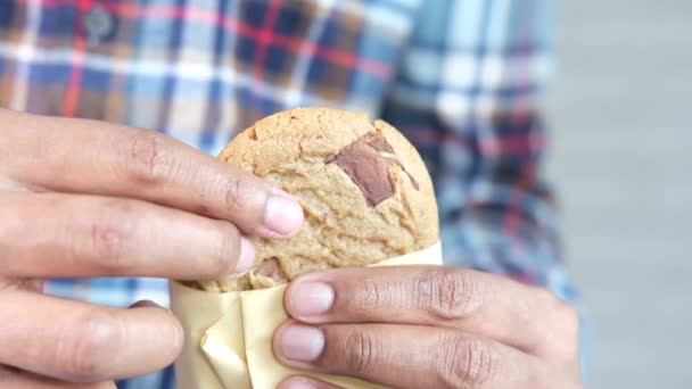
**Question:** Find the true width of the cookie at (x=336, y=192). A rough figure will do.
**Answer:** Approximately 64 mm.

